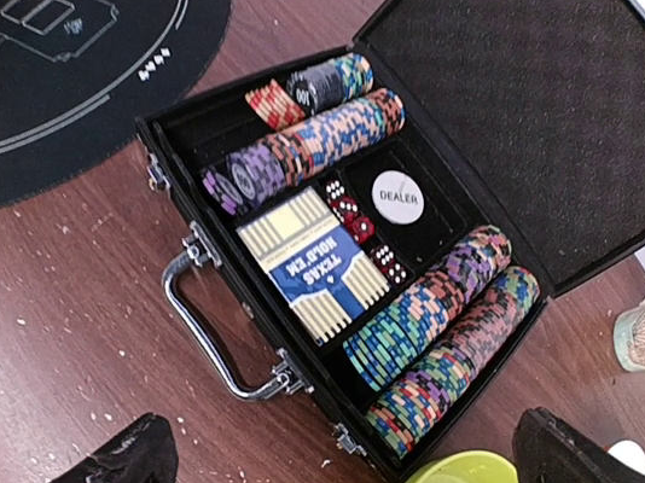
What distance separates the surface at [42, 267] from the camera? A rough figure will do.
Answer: About 0.23 m
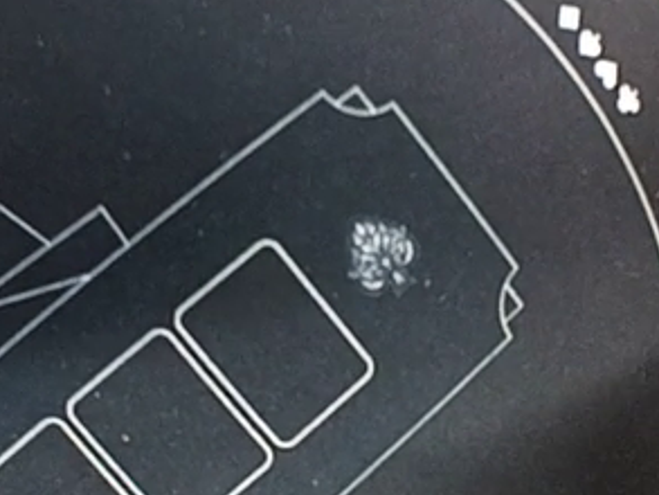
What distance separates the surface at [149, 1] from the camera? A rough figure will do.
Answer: About 0.19 m
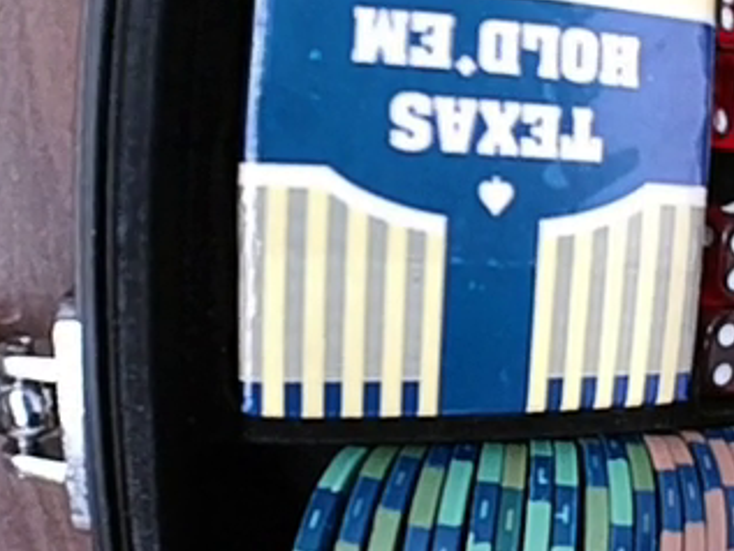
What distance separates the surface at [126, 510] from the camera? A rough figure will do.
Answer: About 0.09 m
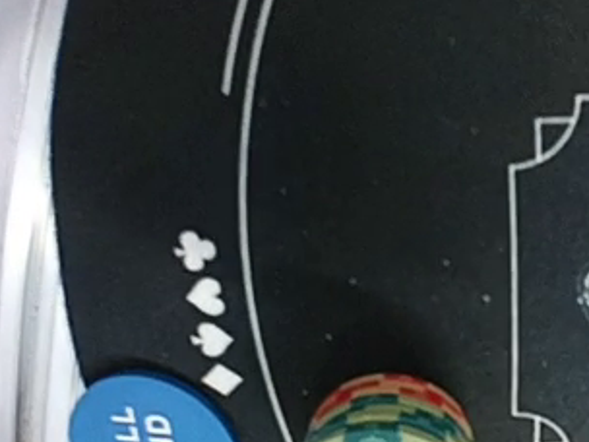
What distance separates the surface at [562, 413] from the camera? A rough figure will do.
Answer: About 0.14 m
